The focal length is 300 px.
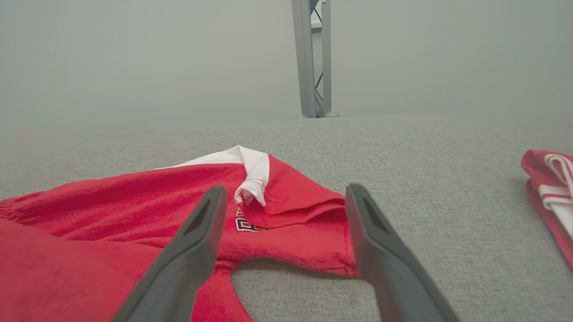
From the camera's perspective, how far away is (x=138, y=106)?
2.385 feet

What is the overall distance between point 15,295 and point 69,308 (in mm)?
34

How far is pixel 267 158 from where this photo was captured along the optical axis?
0.257 metres

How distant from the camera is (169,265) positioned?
7.1 centimetres

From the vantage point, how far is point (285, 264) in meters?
0.194

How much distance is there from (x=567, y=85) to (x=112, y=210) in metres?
0.821

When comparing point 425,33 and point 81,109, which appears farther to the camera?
point 81,109

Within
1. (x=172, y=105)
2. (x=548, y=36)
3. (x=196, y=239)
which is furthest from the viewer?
(x=172, y=105)

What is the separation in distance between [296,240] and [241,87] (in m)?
0.547

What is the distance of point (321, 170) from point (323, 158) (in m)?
0.024

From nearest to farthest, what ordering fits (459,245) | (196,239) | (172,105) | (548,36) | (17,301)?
(196,239) → (17,301) → (459,245) → (548,36) → (172,105)

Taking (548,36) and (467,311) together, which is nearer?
(467,311)

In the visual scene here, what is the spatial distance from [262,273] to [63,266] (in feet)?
0.365

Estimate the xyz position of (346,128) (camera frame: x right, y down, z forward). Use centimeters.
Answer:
(7.2, -4.0, 36.0)

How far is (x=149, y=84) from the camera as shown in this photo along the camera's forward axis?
69.1 cm

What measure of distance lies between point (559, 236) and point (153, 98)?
29.57 inches

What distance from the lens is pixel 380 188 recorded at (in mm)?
249

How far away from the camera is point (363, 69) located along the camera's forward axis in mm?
638

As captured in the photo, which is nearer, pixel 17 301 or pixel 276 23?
pixel 17 301

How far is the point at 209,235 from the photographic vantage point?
3.27 inches

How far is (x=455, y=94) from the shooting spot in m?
0.639

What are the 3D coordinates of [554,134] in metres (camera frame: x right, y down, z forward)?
(0.291, -0.028, 0.317)

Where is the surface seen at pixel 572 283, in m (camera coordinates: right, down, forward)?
(0.165, 0.071, 0.170)
